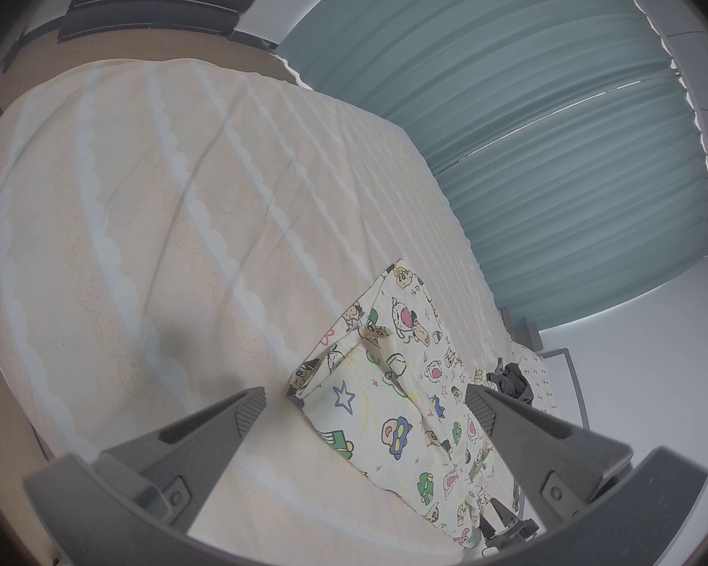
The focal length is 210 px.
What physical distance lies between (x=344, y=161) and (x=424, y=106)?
126.9 cm

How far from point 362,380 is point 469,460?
37.1cm

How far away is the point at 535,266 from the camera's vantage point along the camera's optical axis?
4.276 ft

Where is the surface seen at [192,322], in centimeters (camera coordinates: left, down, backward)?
(10.6, 2.6, -12.0)

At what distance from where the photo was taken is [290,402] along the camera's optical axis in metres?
0.148

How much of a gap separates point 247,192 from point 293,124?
0.195m

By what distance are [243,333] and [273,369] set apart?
0.116ft

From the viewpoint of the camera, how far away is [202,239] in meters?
0.142

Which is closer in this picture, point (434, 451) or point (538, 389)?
point (434, 451)

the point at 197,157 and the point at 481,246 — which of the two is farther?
the point at 481,246

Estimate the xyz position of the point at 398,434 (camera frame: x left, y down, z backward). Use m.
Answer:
(-0.045, 0.156, -0.188)

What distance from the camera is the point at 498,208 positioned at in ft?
4.034

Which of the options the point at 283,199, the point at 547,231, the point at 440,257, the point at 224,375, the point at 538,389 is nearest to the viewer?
the point at 224,375

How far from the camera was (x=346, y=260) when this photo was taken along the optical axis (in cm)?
26.8

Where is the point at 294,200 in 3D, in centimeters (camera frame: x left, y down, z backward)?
(6.9, -9.5, -23.4)

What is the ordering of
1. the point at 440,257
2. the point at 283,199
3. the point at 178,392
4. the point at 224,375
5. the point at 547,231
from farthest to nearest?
the point at 547,231
the point at 440,257
the point at 283,199
the point at 224,375
the point at 178,392

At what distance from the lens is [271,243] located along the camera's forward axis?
7.54 inches

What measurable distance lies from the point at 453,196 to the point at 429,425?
1.474m

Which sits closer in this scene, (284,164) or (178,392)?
(178,392)

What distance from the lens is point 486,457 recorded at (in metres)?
0.359

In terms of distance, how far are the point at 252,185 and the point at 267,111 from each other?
0.166 meters

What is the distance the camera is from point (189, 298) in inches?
4.86

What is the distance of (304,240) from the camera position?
22.7 centimetres
